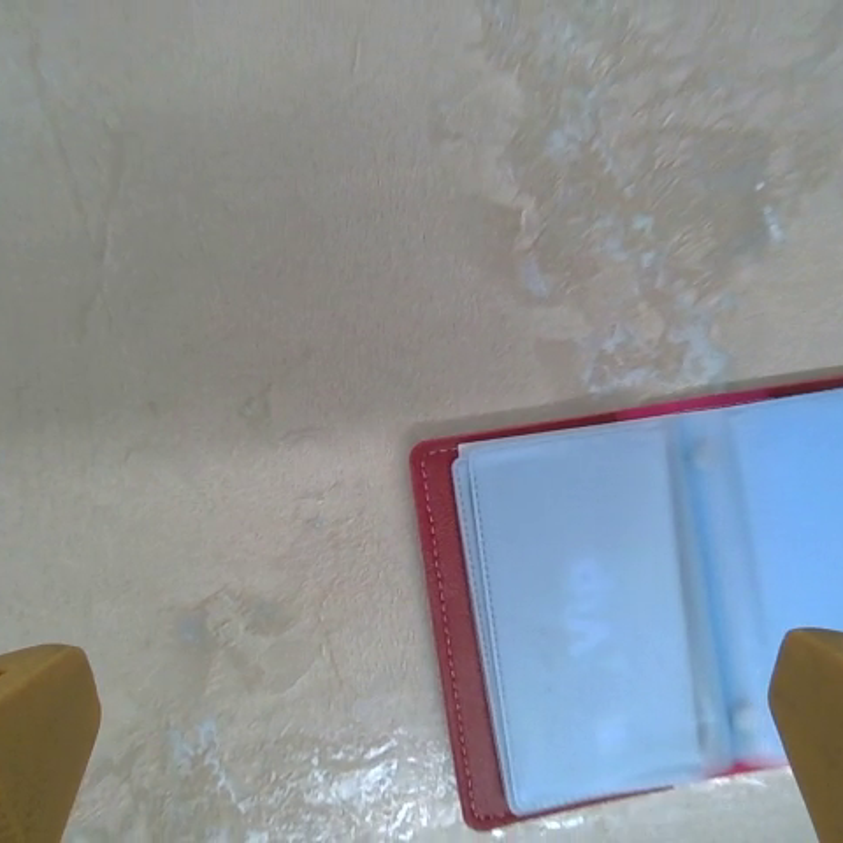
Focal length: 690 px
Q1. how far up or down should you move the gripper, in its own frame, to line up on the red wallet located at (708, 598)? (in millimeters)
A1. Down 55 millimeters

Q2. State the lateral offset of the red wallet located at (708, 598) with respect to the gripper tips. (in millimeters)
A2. Right 78 millimeters

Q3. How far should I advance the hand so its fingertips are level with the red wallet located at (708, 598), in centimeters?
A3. 7.8 centimeters

